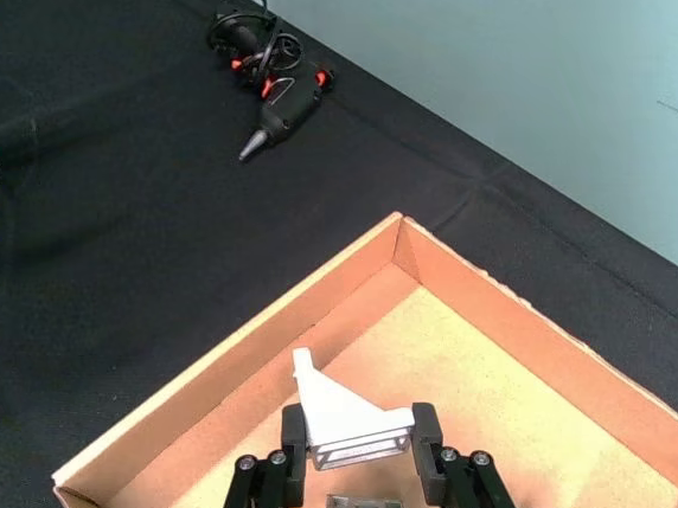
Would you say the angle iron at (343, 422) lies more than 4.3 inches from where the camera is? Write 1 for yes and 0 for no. 1
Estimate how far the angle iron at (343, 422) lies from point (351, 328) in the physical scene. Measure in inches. They're about 4.2 inches apart.
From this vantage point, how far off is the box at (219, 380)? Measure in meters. About 0.214 meters.
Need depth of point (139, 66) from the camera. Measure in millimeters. Depth: 397 millimeters.
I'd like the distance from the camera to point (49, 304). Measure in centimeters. 25.4 centimeters, roughly.
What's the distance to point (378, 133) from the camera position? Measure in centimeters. Roughly 36.4 centimeters.
